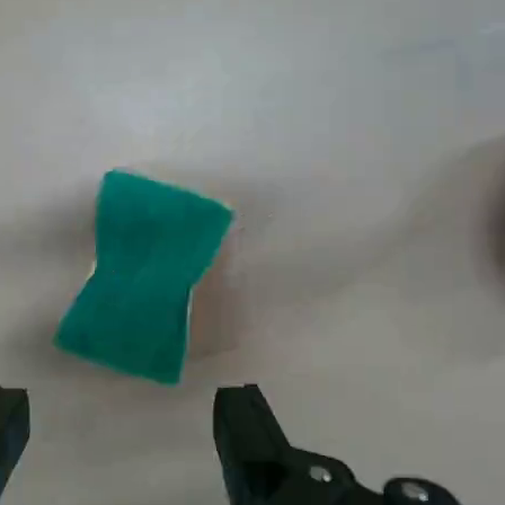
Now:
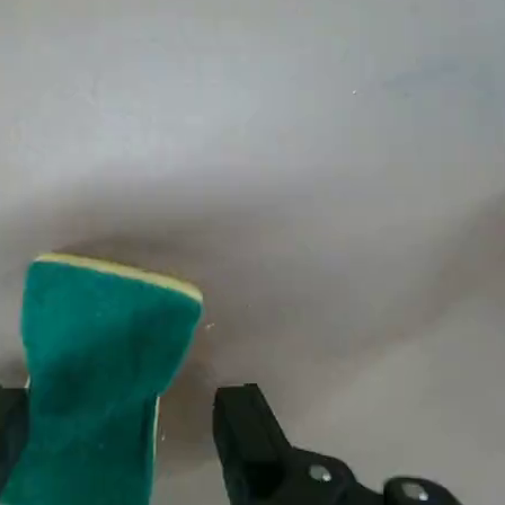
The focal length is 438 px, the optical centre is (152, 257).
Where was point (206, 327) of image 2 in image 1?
[234, 237]
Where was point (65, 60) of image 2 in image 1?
[141, 17]
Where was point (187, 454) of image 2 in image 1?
[210, 340]
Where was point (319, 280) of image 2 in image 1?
[324, 206]
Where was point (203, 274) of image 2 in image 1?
[234, 195]
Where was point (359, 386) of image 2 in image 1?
[348, 293]
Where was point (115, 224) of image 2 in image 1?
[169, 151]
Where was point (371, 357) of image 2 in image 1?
[360, 271]
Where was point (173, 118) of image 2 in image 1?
[221, 69]
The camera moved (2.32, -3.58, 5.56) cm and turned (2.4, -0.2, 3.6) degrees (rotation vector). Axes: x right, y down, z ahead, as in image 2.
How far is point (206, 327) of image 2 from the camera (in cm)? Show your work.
In image 1: (234, 237)
Lens distortion: small
Corrected for the turn = (234, 237) rotated by (-2.4, 0.2, -3.6) degrees = (235, 250)
Disparity in y = 250 - 327 = -77 px
Pixels from centre = 250 - 257 = -7 px
Depth = (focal length * move down - pixels from centre * move ahead) / disparity = (438 * (-3.58) - (-7) * 5.56) / (-77) = (-1568.04 - (-38.92)) / (-77) = -1529.12 / (-77) = 19.9 cm
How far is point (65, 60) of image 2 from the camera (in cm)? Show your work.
In image 1: (141, 17)
Lens distortion: small
Corrected for the turn = (141, 17) rotated by (-2.4, 0.2, -3.6) degrees = (129, 41)
Disparity in x = 129 - 65 = 64 px
Pixels from centre = 129 - 152 = -23 px
Depth = (focal length * move right - pixels from centre * move ahead) / disparity = (438 * 2.32 - (-23) * 5.56) / 64 = (1016.16 - (-127.88)) / 64 = 1144.04 / 64 = 17.9 cm
